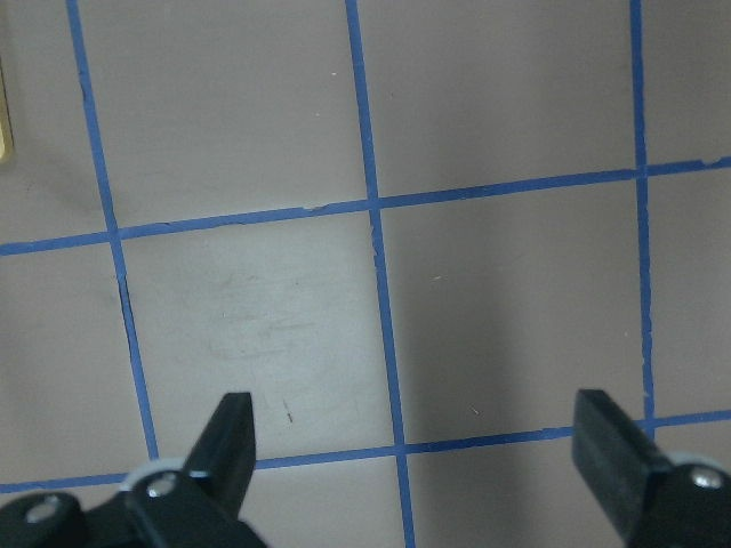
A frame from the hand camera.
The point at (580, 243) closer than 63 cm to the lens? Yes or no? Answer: yes
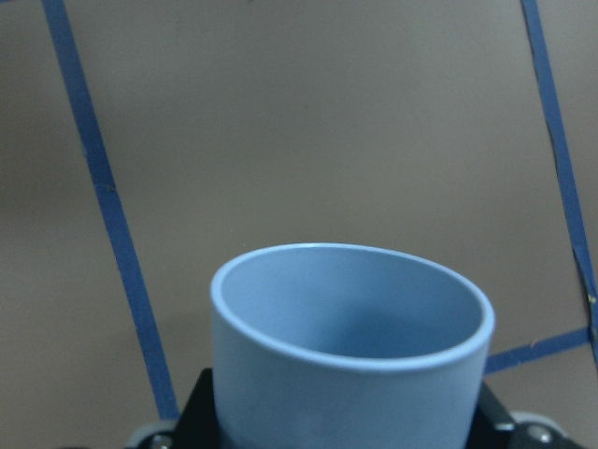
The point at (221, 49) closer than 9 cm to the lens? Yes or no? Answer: no
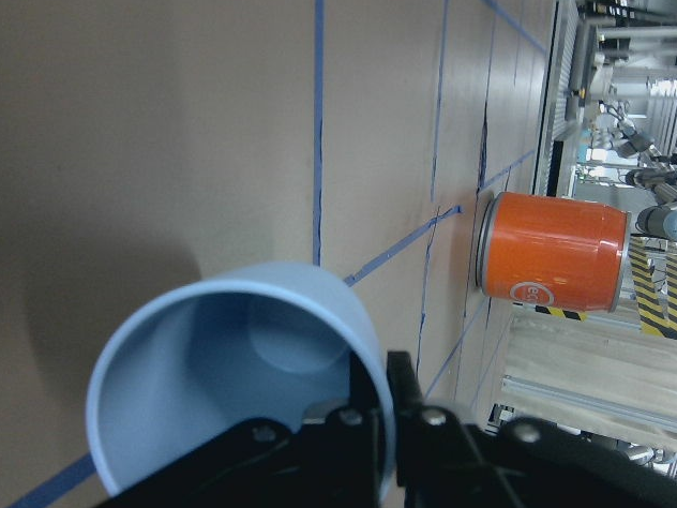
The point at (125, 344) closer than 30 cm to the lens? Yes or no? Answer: yes
